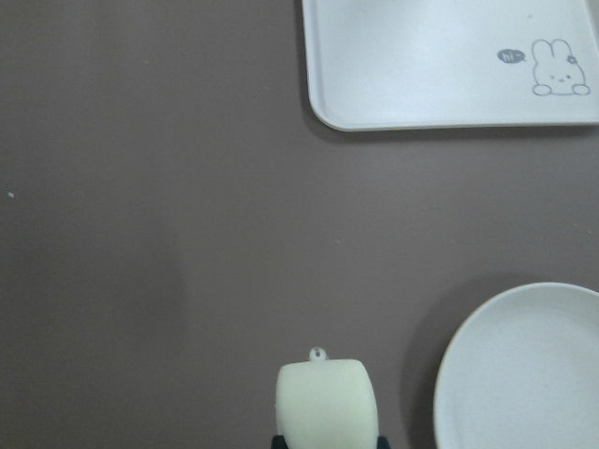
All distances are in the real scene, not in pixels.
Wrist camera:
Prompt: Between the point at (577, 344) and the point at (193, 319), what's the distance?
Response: 31.4 centimetres

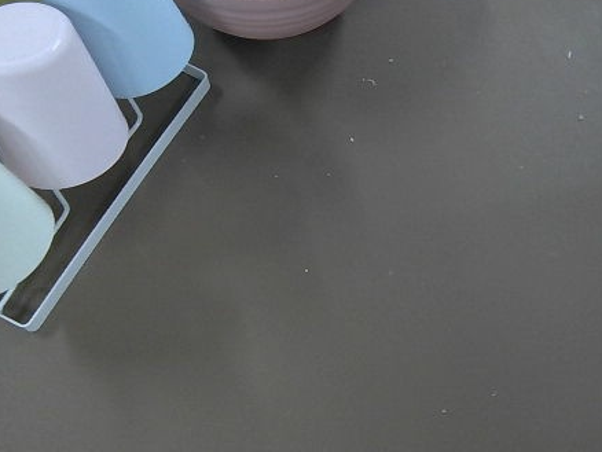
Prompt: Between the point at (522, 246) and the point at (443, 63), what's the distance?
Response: 16.6 centimetres

